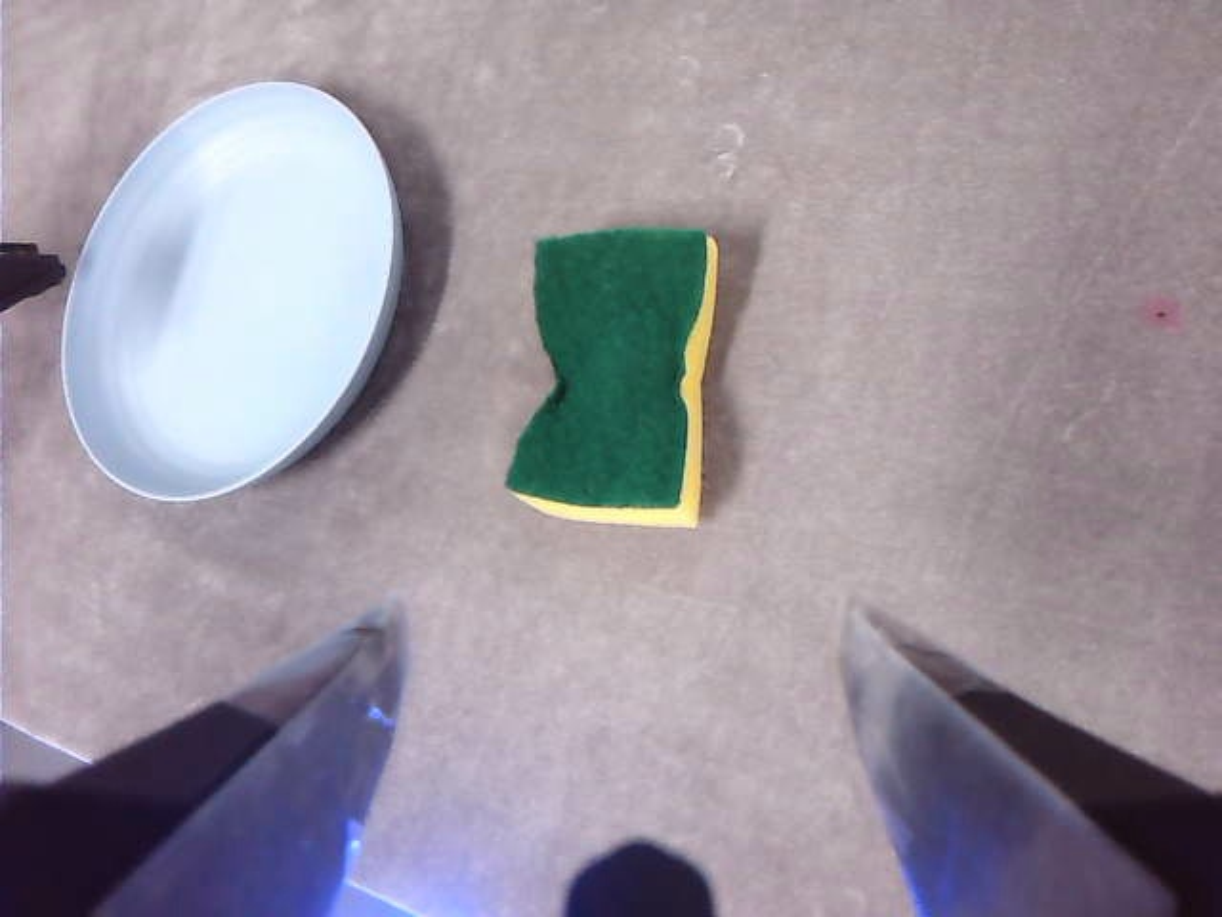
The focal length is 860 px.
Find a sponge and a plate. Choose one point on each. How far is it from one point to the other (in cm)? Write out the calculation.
Sponge: at (615, 375), depth ≈ 29.9 cm
Plate: at (230, 287), depth ≈ 42.5 cm
Offset in the image plane ≈ 19.9 cm
Depth offset = 42.5 - 29.9 = 12.6 cm
Distance = √(offset in the image plane² + depth offset²) = √(19.9² + 12.6²) = 23.6 cm
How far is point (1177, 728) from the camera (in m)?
0.243
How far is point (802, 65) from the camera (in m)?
0.330
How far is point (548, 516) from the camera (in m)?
0.336
